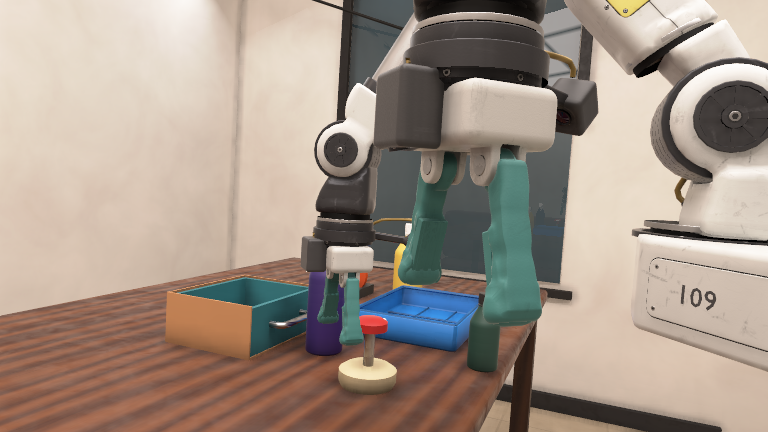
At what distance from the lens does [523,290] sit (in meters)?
0.215

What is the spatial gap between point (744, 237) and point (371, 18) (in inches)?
97.24

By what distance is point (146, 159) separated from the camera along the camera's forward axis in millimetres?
2595

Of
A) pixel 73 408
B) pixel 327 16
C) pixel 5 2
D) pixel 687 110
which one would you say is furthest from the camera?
pixel 327 16

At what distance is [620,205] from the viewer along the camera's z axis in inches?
94.75

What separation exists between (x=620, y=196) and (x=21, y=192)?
2523 millimetres

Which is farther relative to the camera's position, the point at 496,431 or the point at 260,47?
the point at 260,47

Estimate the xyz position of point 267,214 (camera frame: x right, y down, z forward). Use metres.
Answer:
(-0.697, -0.009, 3.141)

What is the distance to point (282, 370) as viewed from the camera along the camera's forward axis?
2.730 feet

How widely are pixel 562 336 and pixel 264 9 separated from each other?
2.451 metres

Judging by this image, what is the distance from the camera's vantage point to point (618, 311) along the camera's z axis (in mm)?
2425

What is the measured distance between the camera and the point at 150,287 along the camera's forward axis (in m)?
1.354

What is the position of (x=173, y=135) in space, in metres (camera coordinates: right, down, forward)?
(-1.100, -0.421, 2.745)

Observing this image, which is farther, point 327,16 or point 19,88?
point 327,16

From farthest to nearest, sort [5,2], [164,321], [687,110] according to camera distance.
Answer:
[5,2]
[164,321]
[687,110]

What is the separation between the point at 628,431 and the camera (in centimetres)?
236.4

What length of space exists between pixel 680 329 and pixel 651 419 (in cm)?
233.1

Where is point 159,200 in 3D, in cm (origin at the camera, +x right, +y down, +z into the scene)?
(-115.2, -7.9, 269.3)

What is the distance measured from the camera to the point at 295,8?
3020 mm

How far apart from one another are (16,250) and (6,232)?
0.083 m

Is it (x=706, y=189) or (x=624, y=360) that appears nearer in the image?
(x=706, y=189)

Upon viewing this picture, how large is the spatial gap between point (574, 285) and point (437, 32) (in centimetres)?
246.4

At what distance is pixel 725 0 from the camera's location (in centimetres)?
222.5
